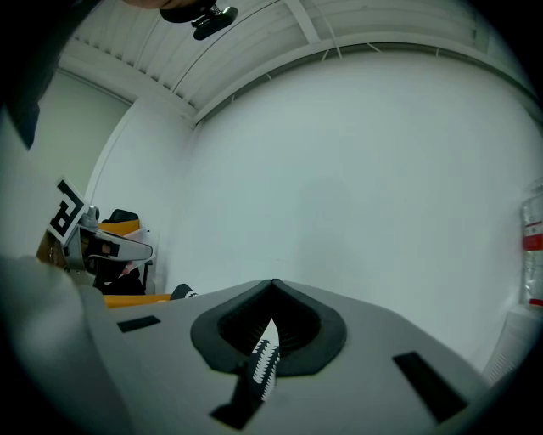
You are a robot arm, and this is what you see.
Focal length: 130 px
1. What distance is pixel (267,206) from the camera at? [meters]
0.605
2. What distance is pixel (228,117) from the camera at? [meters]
1.164
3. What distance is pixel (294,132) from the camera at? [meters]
0.630
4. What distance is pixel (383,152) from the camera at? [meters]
0.378
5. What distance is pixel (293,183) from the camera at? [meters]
0.562
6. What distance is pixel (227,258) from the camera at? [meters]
0.661
